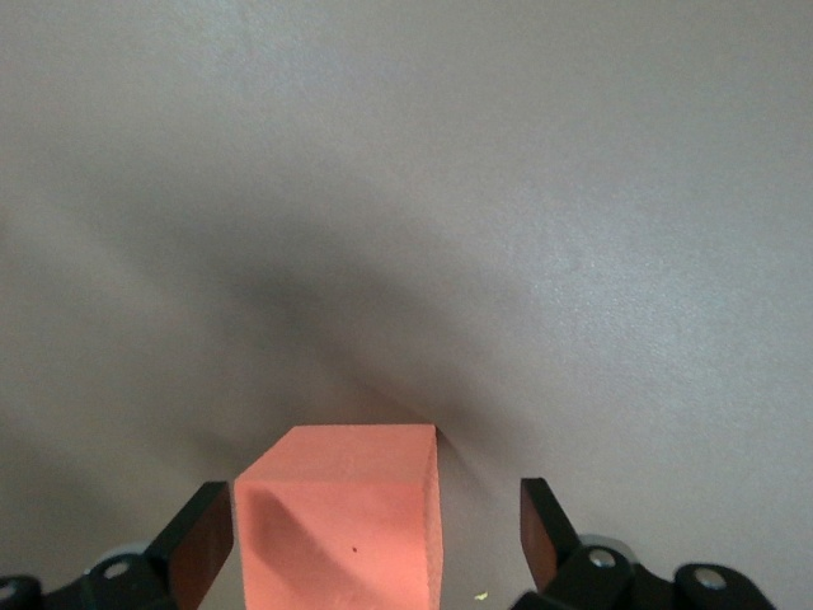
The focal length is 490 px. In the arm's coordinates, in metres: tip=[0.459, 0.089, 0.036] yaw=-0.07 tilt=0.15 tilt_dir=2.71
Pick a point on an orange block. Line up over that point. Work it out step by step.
Orange block: at (342, 515)
Where the gripper would land: (377, 486)
Error right in the image ≈ -0.007 m
Error up in the image ≈ 0.000 m
Image right, in the arm's axes = (cos(yaw), sin(yaw)) = (cos(-0.07), sin(-0.07)) = (0.998, -0.070)
Image up, in the arm's axes = (-sin(yaw), cos(yaw)) = (0.070, 0.998)
Move = error right × image right + error up × image up = -0.007 × (0.998, -0.070) + 0.000 × (0.070, 0.998) = (-0.007, 0.000) m
Goal = tip + move = (0.459, 0.089) + (-0.007, 0.000) = (0.452, 0.089) m
Distance to move = √((-0.007)² + 0.000²) = 0.007 m
Lined up before moving (within 0.02 m)? 0.007 < 0.02, so yes
